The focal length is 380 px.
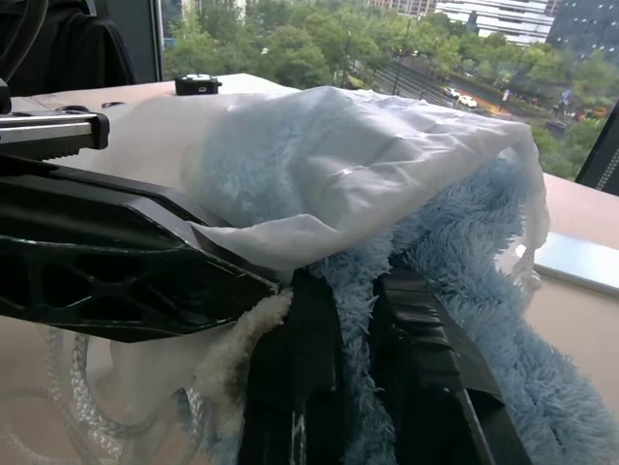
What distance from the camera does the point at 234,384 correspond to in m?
0.071

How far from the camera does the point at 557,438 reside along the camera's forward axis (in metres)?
0.065

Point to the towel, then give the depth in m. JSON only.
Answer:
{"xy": [463, 253], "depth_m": 0.088}

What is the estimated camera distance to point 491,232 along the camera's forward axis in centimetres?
9.2

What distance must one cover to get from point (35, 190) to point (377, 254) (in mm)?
67

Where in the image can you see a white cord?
(67, 407)

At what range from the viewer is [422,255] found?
8.8 cm

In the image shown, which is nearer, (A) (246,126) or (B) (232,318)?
(B) (232,318)

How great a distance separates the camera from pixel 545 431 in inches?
2.62

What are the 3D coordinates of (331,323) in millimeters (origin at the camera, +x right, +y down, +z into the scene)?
(6, 16, 66)

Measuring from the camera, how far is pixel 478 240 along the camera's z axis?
9.0 centimetres

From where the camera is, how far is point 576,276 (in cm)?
33.3

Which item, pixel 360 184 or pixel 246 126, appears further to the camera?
pixel 246 126

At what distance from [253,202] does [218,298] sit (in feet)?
0.101

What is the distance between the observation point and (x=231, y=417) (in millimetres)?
71

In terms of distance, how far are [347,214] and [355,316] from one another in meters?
0.020

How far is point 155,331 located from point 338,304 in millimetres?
39

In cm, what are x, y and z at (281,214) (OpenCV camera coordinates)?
(-0.5, -0.5, 9.7)
